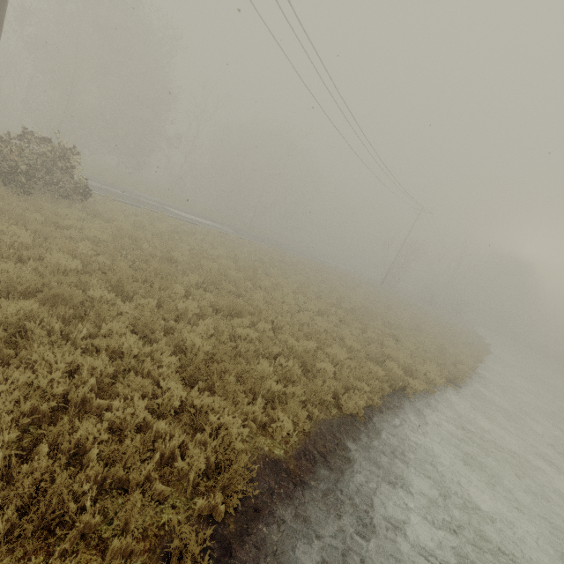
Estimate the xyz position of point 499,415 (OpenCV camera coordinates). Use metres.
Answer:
(9.48, 5.83, 12.30)

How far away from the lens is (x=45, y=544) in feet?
8.85

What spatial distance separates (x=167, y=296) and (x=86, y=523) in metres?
5.24

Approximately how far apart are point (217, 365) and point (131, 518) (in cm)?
267

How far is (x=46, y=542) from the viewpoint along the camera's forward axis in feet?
8.89

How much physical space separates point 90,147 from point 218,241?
24180 mm

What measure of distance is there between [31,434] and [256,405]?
313 cm

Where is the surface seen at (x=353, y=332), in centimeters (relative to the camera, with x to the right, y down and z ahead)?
(328, 231, 1286)

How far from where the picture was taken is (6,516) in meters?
2.51

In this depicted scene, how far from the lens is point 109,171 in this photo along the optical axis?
1153 inches

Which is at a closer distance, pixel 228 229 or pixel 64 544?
pixel 64 544

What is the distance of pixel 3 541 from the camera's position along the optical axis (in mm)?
2602

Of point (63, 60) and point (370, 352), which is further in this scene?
point (63, 60)

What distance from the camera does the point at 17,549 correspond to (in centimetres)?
259

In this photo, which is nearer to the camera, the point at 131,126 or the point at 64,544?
the point at 64,544

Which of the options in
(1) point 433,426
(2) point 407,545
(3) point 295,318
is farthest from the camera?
(3) point 295,318

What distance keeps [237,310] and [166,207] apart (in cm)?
1821

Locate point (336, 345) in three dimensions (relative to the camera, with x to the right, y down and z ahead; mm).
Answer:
(1979, 2333, 10297)

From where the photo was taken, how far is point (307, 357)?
757 cm

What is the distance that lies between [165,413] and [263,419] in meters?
1.76

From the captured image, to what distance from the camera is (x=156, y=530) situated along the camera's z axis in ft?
10.4

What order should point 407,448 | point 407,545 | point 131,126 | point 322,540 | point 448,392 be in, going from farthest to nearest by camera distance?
point 131,126, point 448,392, point 407,448, point 407,545, point 322,540

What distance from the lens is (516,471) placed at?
27.6 feet
